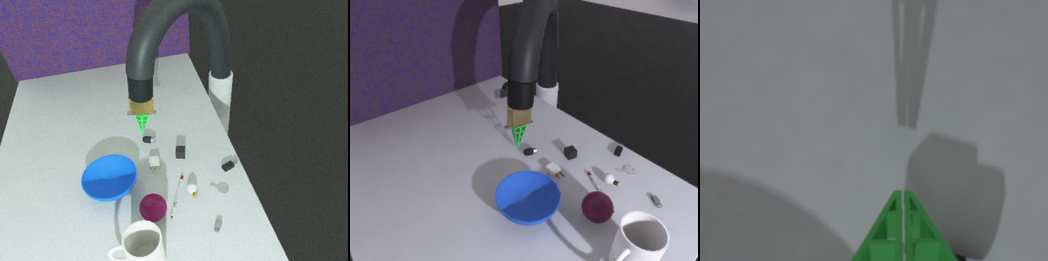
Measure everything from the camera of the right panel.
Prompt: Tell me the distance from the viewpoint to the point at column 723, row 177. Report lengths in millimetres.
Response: 165

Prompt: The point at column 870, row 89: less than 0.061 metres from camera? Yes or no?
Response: no

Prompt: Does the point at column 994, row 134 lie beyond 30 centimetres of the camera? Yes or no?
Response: no

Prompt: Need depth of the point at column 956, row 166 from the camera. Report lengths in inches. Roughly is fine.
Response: 6

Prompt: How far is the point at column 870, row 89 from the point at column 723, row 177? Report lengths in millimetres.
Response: 82

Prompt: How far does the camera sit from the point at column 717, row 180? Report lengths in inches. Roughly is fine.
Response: 7

